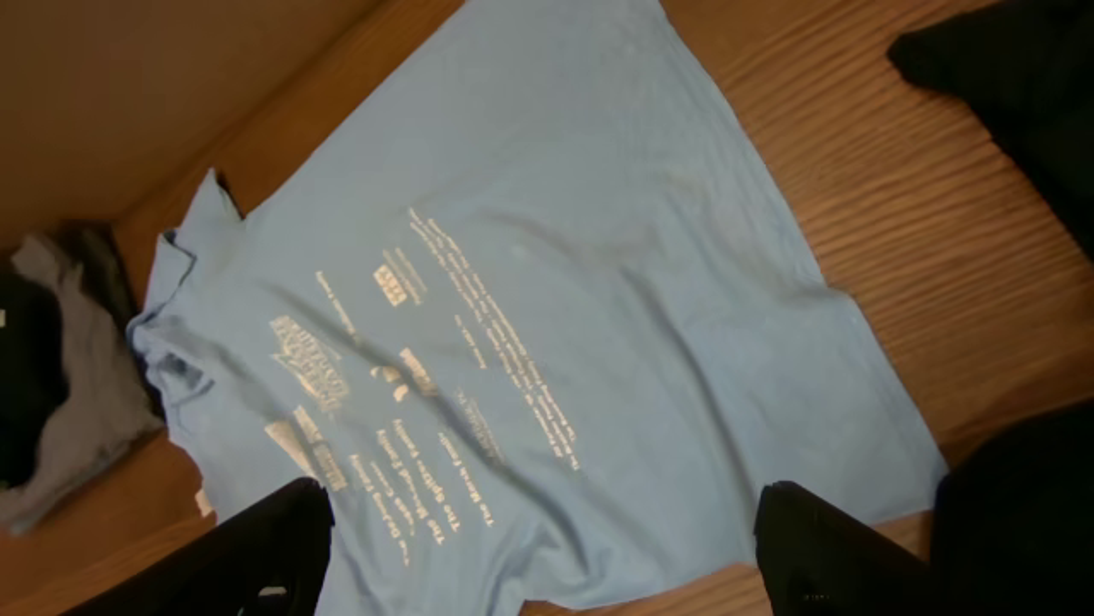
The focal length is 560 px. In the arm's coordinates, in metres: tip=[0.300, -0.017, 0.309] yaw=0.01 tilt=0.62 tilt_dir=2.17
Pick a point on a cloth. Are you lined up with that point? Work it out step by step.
Cloth: at (515, 327)
Going straight down, the gripper lands at: (713, 388)
Offset right in the picture ≈ -0.157 m
Offset up in the picture ≈ 0.045 m
Picture right, in the arm's axes = (cos(yaw), sin(yaw)) = (cos(0.01), sin(0.01)) = (1.000, 0.010)
Picture up, in the arm's axes = (-sin(yaw), cos(yaw)) = (-0.010, 1.000)
Move = offset right × picture right + offset up × picture up = -0.157 × (1.000, 0.010) + 0.045 × (-0.010, 1.000) = (-0.157, 0.043) m
Goal = tip + move = (0.300, -0.017) + (-0.157, 0.043) = (0.143, 0.026) m
Length of the move = √((-0.157)² + 0.043²) = 0.163 m
Lined up (within 0.02 m)? 0.163 ≥ 0.02, so no
